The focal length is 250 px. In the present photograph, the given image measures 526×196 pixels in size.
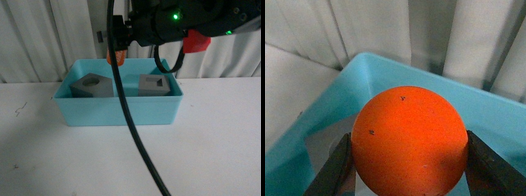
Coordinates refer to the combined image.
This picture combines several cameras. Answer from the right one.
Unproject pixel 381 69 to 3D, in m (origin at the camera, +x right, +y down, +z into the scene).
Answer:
(-0.020, -0.041, 0.350)

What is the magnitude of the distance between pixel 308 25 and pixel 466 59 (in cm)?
24.3

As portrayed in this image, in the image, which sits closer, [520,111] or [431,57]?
[520,111]

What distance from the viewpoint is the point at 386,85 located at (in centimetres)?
36.9

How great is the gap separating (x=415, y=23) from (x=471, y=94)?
0.11 metres

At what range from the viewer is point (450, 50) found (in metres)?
0.28

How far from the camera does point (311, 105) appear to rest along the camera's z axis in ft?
0.90

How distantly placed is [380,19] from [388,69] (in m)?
0.07

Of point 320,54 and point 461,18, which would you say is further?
point 320,54

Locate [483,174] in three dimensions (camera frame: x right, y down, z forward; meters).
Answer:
(0.028, 0.025, 0.082)

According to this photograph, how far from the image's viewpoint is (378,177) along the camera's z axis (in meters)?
0.09

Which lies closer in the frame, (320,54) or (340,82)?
(340,82)

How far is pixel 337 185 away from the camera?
0.07 m

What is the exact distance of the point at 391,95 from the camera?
0.10 m

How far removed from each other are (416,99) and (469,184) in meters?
0.04

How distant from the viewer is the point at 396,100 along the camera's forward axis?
0.10 meters

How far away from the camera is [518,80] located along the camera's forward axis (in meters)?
0.28
